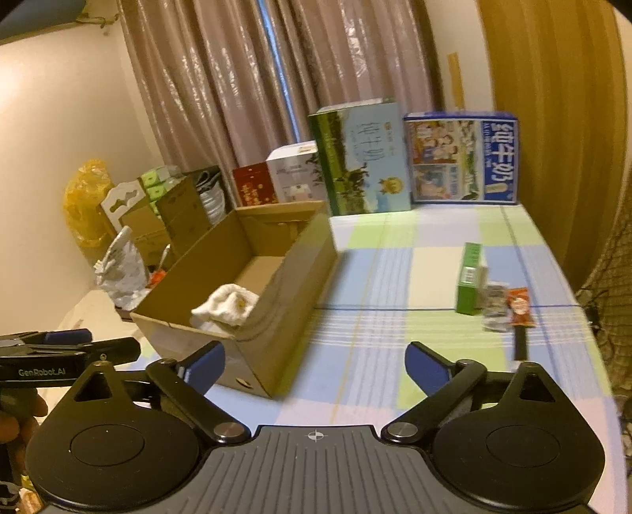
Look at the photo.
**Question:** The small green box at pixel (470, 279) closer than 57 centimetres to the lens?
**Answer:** Yes

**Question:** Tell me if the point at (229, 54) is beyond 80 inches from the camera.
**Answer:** No

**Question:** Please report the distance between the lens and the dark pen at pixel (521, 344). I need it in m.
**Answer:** Approximately 0.332 metres.

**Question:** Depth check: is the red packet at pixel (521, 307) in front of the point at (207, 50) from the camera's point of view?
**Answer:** Yes

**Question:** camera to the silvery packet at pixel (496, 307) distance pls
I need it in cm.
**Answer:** Close to 38.0 centimetres.

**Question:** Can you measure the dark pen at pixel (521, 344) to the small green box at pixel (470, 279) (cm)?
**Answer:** Close to 12.5 centimetres.

